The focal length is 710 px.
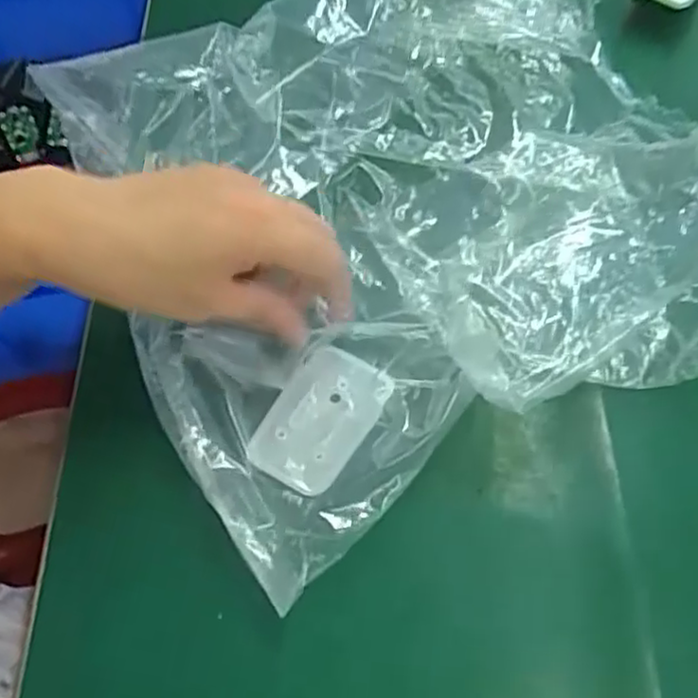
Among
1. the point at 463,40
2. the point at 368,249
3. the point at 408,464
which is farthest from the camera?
the point at 463,40

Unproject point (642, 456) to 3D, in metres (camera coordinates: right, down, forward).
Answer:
(0.136, 0.050, 0.324)

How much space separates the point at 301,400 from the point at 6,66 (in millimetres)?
562

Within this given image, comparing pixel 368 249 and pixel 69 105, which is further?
pixel 368 249

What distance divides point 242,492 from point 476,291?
151 millimetres

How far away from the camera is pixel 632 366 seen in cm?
32.6

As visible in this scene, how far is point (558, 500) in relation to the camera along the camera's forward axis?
308 millimetres

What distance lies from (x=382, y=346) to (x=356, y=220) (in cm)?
7.7

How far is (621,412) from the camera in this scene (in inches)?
12.85

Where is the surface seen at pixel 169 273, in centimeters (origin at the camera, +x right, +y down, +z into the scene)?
(-6.9, -2.9, 27.6)

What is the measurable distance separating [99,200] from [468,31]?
0.833 feet

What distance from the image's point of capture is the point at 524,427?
32.2 centimetres

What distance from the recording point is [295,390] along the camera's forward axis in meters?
0.328

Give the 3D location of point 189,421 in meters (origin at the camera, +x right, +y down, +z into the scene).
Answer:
(-0.069, 0.032, 0.311)

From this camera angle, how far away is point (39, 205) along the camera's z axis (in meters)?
0.275

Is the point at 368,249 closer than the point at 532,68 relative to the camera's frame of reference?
Yes

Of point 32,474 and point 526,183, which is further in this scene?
point 32,474

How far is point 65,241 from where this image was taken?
272 millimetres

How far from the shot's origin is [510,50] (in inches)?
16.44

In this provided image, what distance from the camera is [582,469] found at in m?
0.308

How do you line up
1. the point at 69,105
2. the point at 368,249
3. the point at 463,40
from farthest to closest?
the point at 463,40 > the point at 368,249 > the point at 69,105

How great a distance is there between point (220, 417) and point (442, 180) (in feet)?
0.593

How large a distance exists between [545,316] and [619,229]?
64mm
